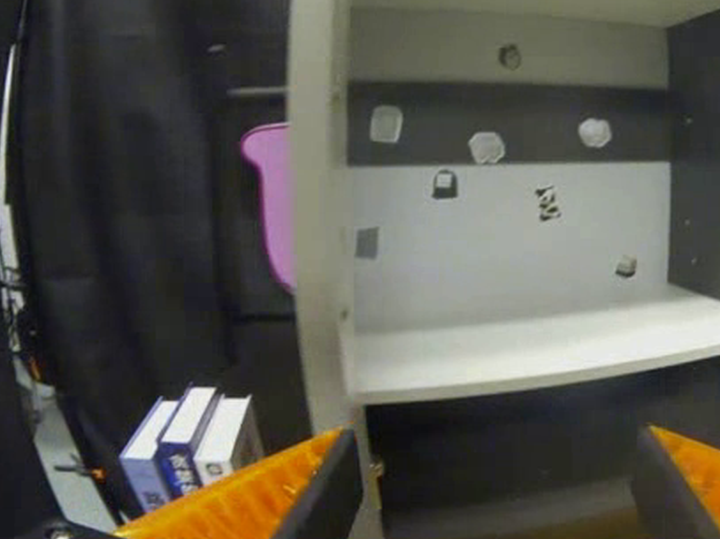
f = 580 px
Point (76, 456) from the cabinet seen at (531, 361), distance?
70 centimetres

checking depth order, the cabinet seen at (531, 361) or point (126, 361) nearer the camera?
the cabinet seen at (531, 361)

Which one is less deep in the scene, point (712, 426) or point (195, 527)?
point (195, 527)

